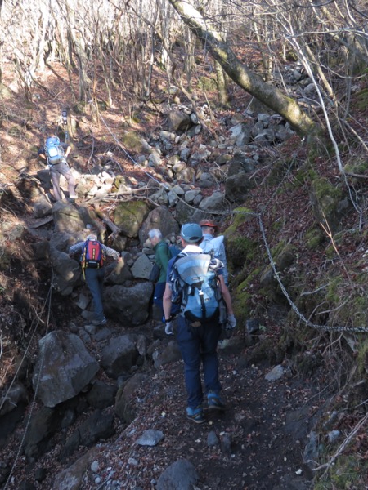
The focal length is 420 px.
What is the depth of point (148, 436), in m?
4.75
